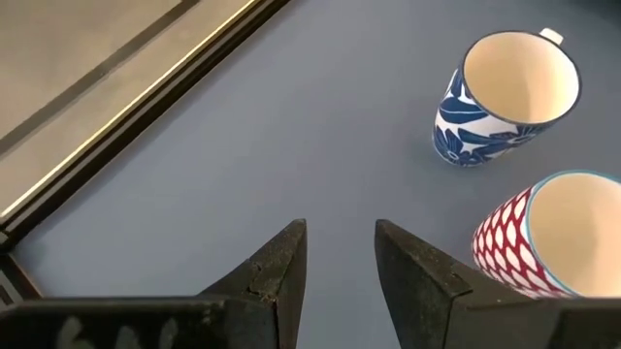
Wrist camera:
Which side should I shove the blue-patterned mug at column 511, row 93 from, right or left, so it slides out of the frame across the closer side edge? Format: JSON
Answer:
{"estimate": "left"}
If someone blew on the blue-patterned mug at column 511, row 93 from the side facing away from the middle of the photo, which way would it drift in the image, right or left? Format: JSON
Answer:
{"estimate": "left"}
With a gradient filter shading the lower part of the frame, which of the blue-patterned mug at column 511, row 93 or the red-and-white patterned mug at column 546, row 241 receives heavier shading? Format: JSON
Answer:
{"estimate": "the red-and-white patterned mug"}
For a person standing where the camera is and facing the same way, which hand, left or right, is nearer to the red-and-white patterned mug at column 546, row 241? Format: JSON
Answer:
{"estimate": "right"}
